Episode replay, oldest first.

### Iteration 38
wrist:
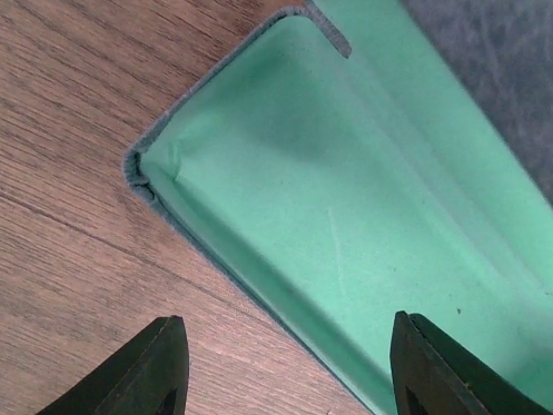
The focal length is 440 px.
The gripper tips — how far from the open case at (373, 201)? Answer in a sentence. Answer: The distance from the fingertips to the open case at (373, 201) is 5.9 centimetres.

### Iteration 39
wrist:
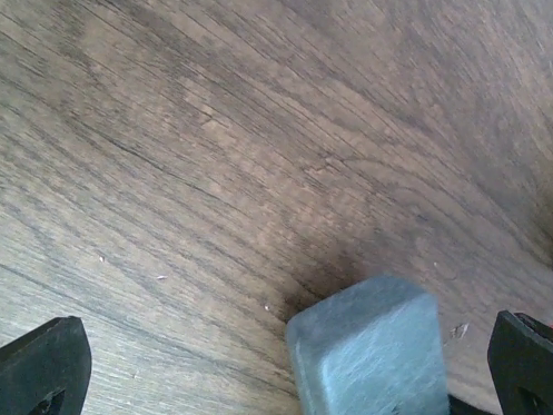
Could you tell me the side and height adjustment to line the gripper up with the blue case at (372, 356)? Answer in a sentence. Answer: To line the gripper up with the blue case at (372, 356), it should move 3.6 centimetres right and 7.5 centimetres down.
